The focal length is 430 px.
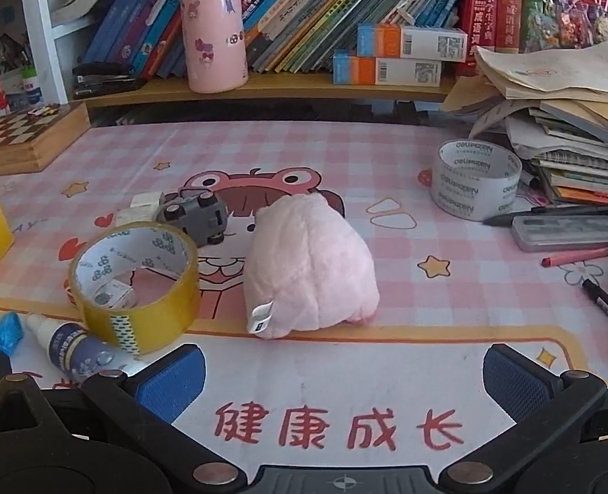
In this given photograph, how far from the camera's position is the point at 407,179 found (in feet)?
1.41

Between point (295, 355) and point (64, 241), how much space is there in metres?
0.27

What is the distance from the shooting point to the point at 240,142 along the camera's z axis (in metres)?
0.52

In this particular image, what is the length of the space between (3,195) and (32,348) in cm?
31.2

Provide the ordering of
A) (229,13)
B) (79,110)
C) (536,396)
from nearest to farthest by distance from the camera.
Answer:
1. (536,396)
2. (229,13)
3. (79,110)

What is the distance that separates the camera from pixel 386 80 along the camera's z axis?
544mm

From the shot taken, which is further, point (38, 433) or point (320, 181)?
point (320, 181)

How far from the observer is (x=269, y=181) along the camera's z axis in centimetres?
43.9

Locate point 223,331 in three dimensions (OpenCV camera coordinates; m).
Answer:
(-0.055, 0.057, 0.285)

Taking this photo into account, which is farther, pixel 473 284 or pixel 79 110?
pixel 79 110

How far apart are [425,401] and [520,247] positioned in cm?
17.3

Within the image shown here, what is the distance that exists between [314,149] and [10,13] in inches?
37.29

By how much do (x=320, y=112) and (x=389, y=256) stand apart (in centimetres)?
32.9

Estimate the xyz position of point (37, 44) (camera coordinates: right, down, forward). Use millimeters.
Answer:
(-433, -318, 538)

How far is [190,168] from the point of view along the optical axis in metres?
0.47

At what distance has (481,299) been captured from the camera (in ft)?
0.95

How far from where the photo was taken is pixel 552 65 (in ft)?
1.27

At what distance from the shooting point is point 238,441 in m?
0.22

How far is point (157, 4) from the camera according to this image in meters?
0.57

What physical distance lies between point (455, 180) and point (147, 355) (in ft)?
0.93

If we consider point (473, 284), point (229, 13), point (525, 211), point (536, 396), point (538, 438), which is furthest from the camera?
point (229, 13)

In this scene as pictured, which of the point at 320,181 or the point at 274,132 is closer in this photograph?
the point at 320,181

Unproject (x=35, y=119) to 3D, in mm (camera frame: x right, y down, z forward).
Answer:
(-418, -192, 551)
